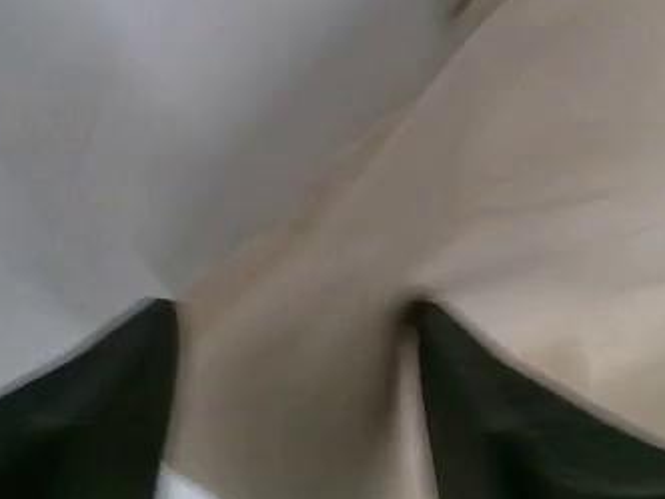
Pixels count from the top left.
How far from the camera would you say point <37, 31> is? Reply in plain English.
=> The picture puts point <37, 31> at a depth of 21.3 centimetres.
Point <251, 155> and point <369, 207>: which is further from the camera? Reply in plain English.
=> Out of point <251, 155> and point <369, 207>, the one further from the camera is point <251, 155>.
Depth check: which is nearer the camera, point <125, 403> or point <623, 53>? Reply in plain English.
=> Between point <125, 403> and point <623, 53>, the one more in the foreground is point <125, 403>.
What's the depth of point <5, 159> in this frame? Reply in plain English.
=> The range from the camera to point <5, 159> is 22.1 centimetres.
